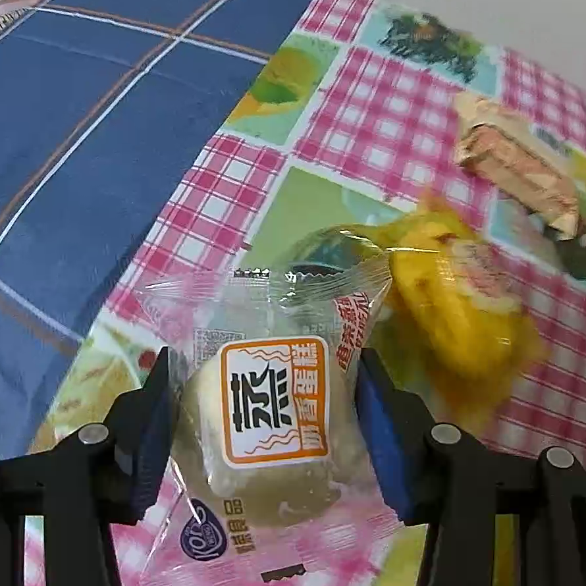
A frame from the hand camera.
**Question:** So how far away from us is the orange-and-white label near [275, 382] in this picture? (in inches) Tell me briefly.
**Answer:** The orange-and-white label near [275, 382] sits about 3.4 inches away.

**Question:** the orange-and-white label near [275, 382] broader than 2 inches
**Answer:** No.

